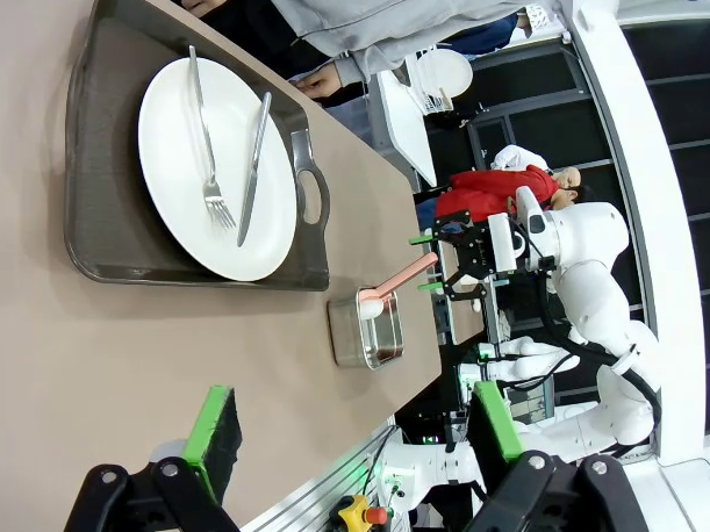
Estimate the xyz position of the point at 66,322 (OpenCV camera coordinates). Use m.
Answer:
(-0.210, 0.040, 0.256)

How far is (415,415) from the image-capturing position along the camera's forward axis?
2177 mm

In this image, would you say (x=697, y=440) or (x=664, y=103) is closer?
(x=697, y=440)

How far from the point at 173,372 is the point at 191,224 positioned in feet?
0.449

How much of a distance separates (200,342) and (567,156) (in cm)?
513.3

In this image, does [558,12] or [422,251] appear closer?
[422,251]

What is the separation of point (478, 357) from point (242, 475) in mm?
2220

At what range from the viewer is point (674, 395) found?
138.22 inches

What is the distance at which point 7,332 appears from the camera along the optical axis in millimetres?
210

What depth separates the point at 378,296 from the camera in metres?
0.656

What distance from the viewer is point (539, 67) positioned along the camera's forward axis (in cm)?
460.8

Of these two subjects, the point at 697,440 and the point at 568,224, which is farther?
the point at 697,440

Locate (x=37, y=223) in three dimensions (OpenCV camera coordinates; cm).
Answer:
(-23.0, -3.3, 24.5)

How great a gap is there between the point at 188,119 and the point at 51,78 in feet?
0.511

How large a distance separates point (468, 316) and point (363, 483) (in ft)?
5.564

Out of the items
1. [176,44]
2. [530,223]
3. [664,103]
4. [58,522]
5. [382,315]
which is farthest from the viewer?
[664,103]

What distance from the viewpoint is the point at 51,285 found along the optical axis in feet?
0.820

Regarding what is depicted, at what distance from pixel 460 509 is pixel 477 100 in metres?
4.669

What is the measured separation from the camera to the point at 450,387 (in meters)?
2.040

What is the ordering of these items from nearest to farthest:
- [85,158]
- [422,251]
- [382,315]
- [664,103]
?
[85,158] < [382,315] < [422,251] < [664,103]

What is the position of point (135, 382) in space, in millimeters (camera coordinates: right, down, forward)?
(-178, 94, 302)

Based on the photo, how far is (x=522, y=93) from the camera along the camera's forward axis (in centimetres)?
472.8

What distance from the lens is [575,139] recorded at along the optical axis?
175.48 inches
